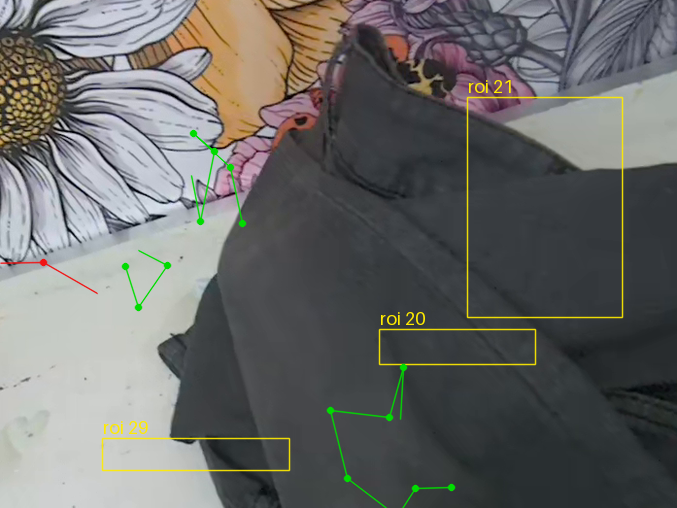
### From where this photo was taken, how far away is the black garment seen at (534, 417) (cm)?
About 26.1 centimetres.

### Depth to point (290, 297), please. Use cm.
About 33.1 centimetres.

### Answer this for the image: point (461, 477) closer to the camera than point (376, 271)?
Yes.

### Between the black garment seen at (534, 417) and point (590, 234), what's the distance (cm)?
About 8.0 centimetres.

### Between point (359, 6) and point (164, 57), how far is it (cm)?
About 14.8 centimetres.

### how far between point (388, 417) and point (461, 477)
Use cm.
About 3.6 centimetres.

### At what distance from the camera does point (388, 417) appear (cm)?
About 27.2 centimetres.

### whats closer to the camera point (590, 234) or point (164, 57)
Point (590, 234).

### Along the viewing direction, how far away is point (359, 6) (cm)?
About 49.8 centimetres.

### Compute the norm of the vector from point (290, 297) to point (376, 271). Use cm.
About 4.9 centimetres.

